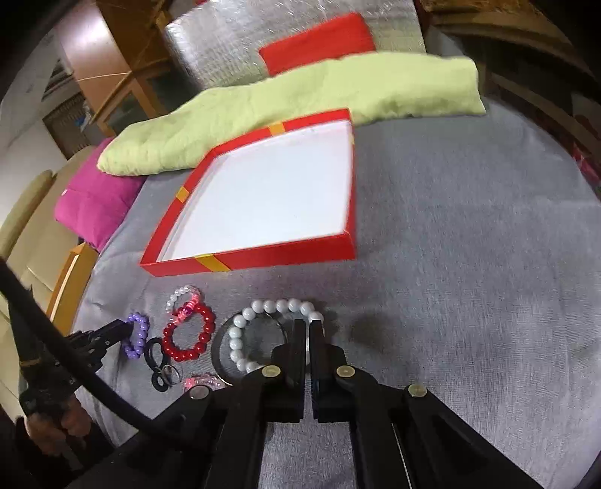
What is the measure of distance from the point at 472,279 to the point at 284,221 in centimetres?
17.1

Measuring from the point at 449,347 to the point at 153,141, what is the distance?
1.937 ft

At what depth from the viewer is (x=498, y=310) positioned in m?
0.111

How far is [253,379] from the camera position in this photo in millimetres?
72

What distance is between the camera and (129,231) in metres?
0.386

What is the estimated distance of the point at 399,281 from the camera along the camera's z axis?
0.495 ft

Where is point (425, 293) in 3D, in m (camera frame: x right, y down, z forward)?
(0.081, 0.019, 0.139)

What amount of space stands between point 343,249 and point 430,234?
0.074m

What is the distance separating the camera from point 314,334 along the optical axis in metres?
0.105

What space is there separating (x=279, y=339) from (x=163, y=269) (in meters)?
0.176

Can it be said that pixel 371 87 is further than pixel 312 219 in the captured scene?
Yes

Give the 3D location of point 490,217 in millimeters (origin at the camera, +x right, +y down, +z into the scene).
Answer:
(163, -42, 151)

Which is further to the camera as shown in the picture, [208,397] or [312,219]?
[312,219]

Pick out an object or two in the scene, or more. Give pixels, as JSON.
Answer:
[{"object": "white bead bracelet", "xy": [257, 306]}, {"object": "metal ring", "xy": [222, 354]}]

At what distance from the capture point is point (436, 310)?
0.130m

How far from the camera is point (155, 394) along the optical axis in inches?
6.27

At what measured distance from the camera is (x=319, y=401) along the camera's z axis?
6.8 cm

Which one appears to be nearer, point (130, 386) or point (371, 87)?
point (130, 386)
